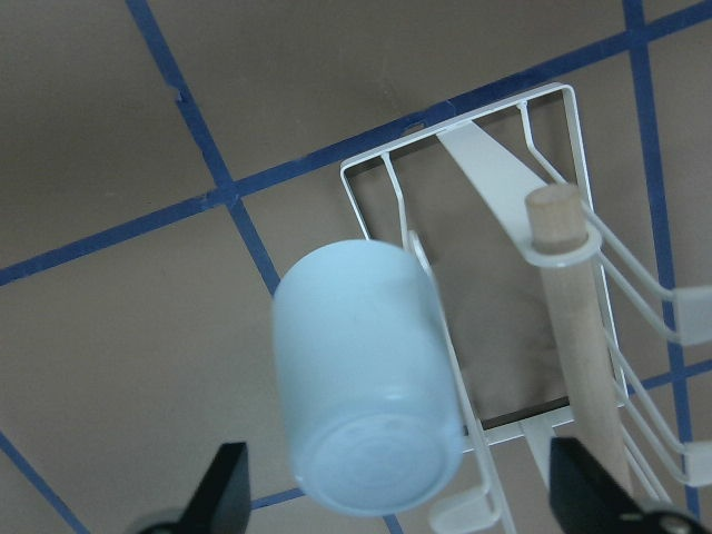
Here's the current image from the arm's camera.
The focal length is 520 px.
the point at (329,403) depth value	164 millimetres
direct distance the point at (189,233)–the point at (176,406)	135 millimetres
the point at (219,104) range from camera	282 millimetres
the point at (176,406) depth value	368 millimetres
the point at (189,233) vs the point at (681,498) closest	the point at (189,233)
